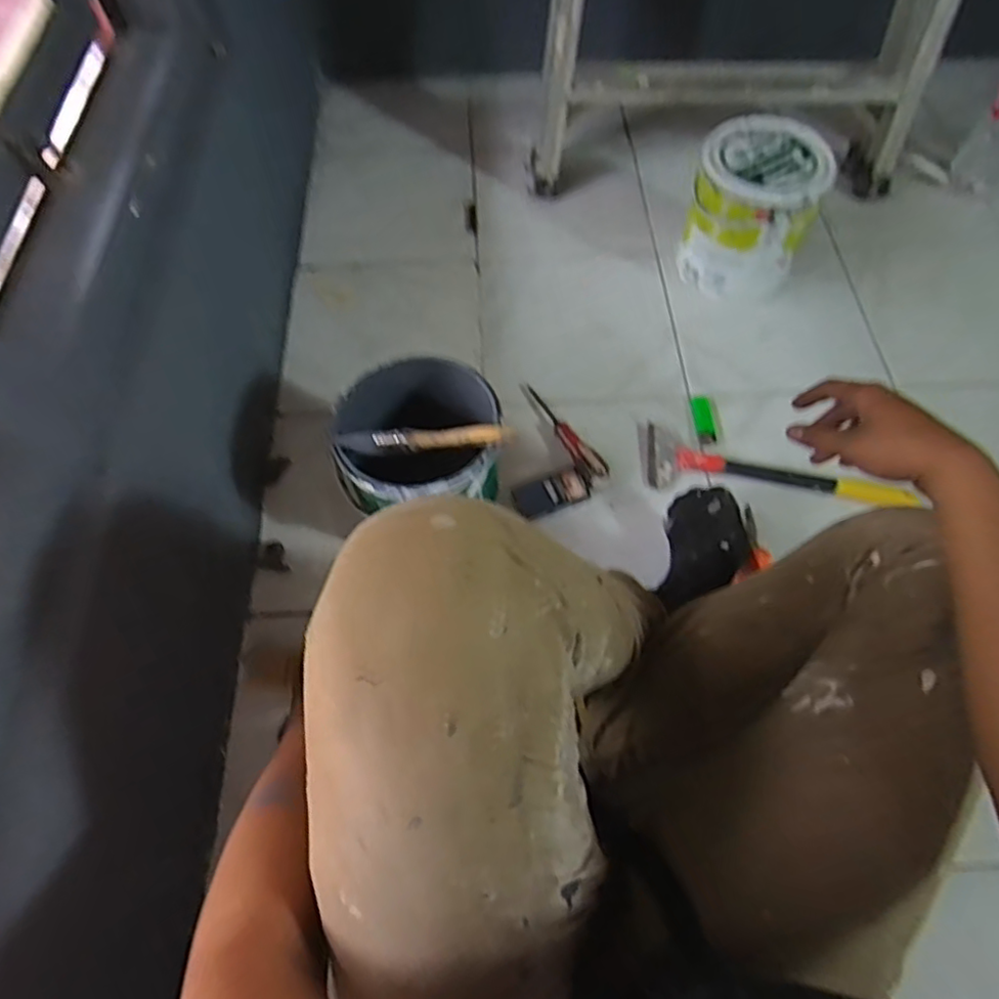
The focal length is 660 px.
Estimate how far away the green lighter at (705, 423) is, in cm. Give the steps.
Edge pixels: (699, 395), (709, 445)
Actual size parallel to the image plane: about 7.1 cm
Apparent size = sqrt((709 - 699)^2 + (445 - 395)^2) = 51 px
Depth = focal length * actual size / apparent size = 660 * 7.1 / 51 = 91.9 cm
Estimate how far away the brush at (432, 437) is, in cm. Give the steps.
Edge pixels: (336, 446), (511, 434)
Actual size parallel to the image plane: about 17.8 cm
Apparent size = sqrt((511 - 336)^2 + (446 - 434)^2) = 175 px
Depth = focal length * actual size / apparent size = 660 * 17.8 / 175 = 67.1 cm
